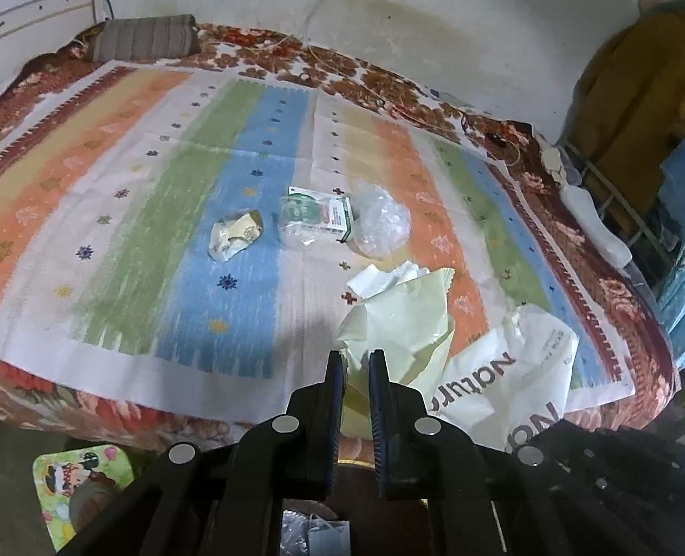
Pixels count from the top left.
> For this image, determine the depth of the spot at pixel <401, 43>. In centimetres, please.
It's 101.0 cm away.
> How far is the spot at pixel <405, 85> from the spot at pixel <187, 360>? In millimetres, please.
Roughly 1178 mm in a straight line.
